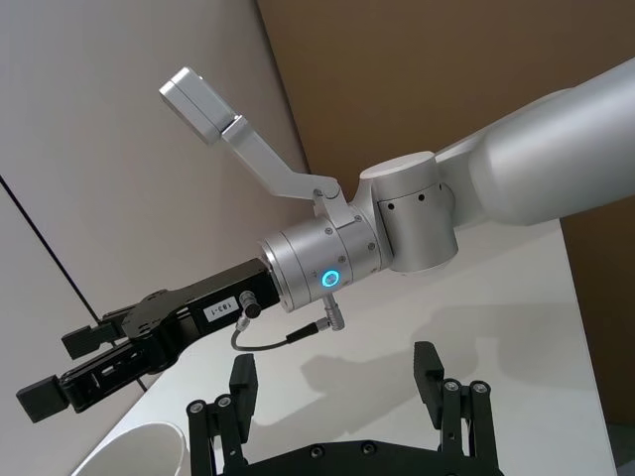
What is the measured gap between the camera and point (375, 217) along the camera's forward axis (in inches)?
10.54

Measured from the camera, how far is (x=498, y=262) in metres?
0.485

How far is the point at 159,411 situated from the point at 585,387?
0.431 metres

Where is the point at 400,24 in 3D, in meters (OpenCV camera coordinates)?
(0.128, -0.329, 0.591)

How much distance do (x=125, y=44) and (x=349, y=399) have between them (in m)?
0.540

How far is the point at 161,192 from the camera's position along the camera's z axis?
1.884 ft

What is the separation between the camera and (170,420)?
432 mm

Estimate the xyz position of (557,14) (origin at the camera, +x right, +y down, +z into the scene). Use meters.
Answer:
(0.317, -0.297, 0.509)

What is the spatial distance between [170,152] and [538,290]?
20.75 inches

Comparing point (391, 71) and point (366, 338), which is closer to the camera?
point (366, 338)

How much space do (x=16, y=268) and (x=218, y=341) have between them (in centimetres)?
24.7

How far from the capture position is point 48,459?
422 millimetres

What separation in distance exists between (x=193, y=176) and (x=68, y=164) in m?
0.196

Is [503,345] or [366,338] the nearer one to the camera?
[503,345]

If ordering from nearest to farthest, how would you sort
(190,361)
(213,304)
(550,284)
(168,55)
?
(213,304) → (550,284) → (190,361) → (168,55)

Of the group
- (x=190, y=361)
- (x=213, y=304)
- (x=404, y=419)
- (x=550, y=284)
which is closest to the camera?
(x=213, y=304)

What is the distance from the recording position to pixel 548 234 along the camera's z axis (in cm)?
49.9

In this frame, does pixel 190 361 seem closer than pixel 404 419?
No

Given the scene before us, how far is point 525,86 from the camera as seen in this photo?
57.2 centimetres

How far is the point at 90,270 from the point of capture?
0.477 metres

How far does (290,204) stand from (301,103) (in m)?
0.233

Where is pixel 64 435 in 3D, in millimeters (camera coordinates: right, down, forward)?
(-287, 223, 440)

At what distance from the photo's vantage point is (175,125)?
0.601m
